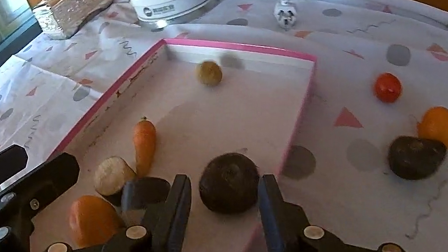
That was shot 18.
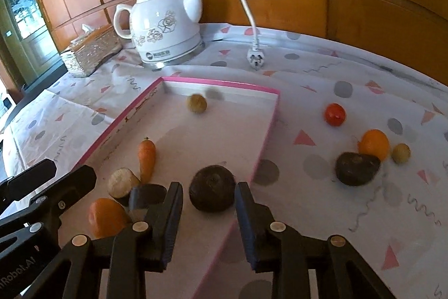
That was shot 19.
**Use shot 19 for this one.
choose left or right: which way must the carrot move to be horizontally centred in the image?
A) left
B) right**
B

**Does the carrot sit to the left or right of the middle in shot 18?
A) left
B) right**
A

